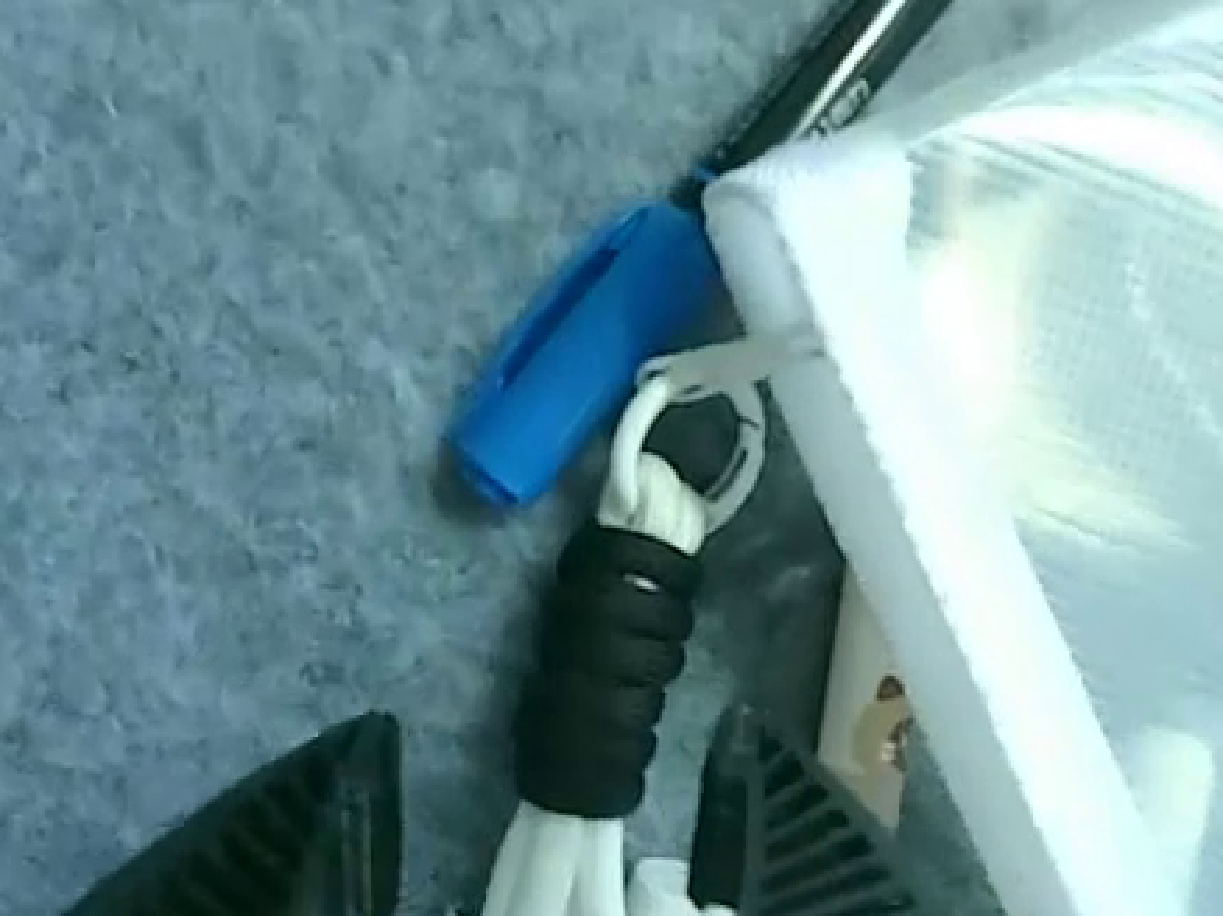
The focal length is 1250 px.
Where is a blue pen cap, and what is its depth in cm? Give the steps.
Pixel: (615, 305)
Endpoints: (531, 306), (629, 389)
Span in pixels = √((629 − 531)² + (389 − 306)²) = 128 px
Actual span ≈ 1.6 cm
Distance from the camera = focal length × actual span ÷ span in pixels = 1250 × 1.6 ÷ 128 = 15.6 cm
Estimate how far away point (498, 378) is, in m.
0.155
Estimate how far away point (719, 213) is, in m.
0.135
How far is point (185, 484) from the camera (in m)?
0.159
